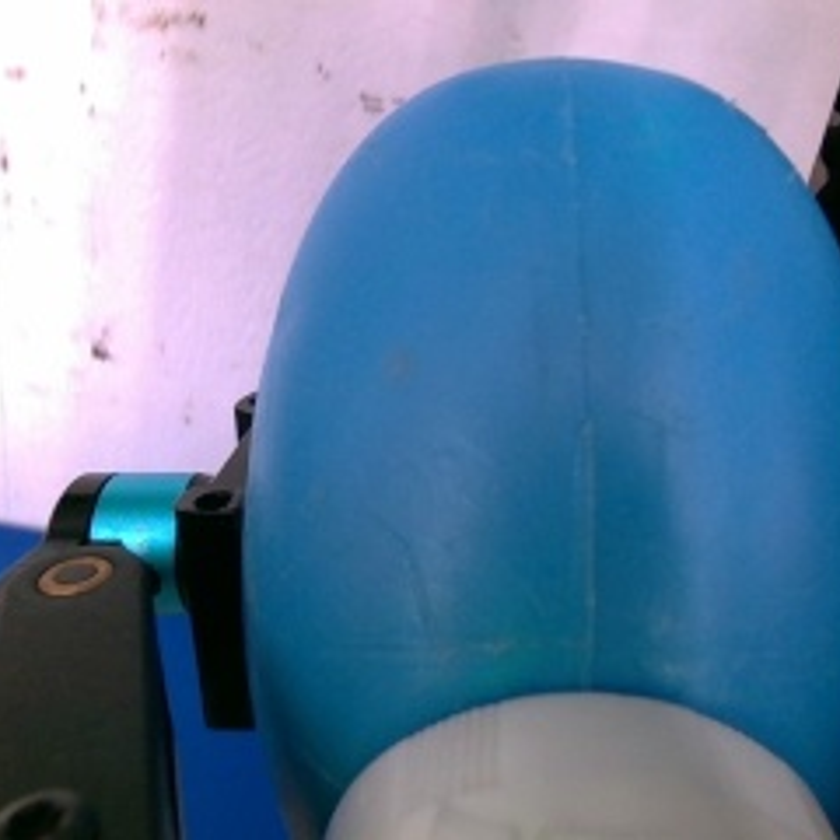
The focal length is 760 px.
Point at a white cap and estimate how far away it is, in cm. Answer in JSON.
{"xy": [551, 764], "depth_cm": 5.4}
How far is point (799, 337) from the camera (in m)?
0.070
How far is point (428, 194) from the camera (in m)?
0.074
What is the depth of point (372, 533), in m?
0.066
